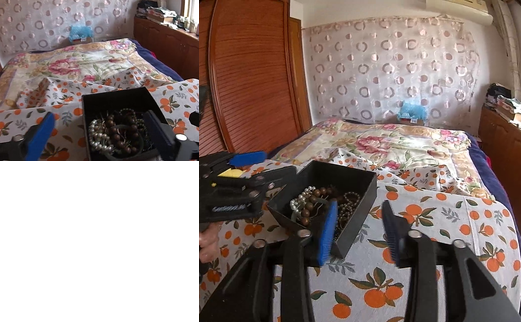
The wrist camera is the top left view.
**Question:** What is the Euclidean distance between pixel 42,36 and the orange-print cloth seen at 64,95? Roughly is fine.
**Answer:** It's about 1.6m.

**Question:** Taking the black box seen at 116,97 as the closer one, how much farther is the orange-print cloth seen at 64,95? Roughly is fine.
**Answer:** My estimate is 0.3m.

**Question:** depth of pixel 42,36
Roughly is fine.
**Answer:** I'd say 1.7m.

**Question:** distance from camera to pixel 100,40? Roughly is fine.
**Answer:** 2.0m, roughly.

